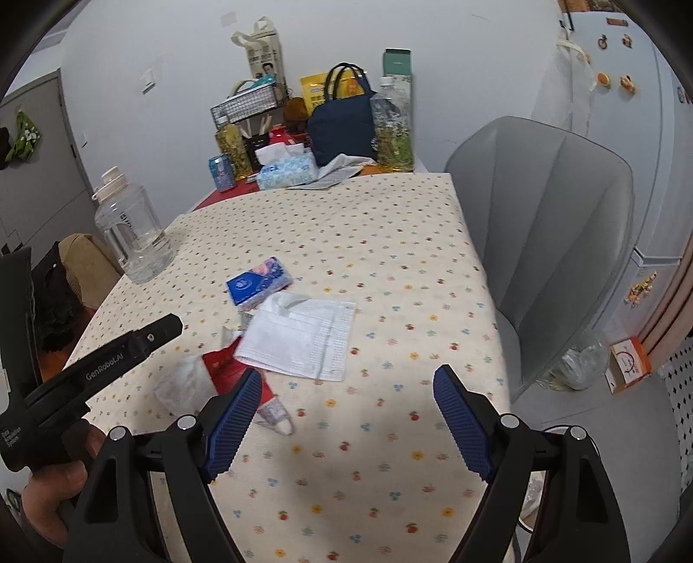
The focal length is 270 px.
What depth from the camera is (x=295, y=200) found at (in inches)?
20.31

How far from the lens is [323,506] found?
143 millimetres

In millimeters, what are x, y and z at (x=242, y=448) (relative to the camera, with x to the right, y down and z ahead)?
(-85, 124, 182)

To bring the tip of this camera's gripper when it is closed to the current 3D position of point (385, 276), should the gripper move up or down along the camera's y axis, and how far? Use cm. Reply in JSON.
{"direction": "up", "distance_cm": 6.1}

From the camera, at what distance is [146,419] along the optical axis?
0.20 metres

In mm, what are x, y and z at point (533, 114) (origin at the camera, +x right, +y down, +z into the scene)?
(734, -717, 654)

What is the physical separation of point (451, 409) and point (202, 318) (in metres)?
0.31

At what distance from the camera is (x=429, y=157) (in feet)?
2.95

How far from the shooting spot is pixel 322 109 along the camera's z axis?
558 millimetres

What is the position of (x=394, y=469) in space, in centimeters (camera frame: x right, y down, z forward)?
(3.4, 12.2, 15.7)

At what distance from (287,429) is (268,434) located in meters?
0.02

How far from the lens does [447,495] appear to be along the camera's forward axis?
0.14 meters

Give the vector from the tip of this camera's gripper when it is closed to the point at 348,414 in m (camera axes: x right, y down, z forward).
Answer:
(0.000, 0.055, 0.066)

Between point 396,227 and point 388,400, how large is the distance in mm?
263

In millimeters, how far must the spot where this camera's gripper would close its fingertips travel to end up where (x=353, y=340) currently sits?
118

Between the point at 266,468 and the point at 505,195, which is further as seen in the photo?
the point at 505,195

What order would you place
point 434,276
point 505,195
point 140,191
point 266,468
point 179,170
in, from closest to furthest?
point 266,468 → point 434,276 → point 140,191 → point 505,195 → point 179,170

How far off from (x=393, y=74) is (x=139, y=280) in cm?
92.7

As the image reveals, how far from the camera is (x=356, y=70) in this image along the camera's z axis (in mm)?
567

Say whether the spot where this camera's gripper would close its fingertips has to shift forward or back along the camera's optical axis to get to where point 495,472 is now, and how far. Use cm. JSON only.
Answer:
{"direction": "back", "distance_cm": 7.5}

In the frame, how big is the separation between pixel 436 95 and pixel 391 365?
97.2 centimetres

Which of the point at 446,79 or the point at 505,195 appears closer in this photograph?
the point at 505,195

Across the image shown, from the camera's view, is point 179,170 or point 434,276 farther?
point 179,170

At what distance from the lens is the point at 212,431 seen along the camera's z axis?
6.9 centimetres

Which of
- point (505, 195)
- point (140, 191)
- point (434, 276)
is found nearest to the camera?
point (434, 276)

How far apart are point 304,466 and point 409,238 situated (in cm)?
30.1

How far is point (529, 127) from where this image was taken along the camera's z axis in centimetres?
40.3
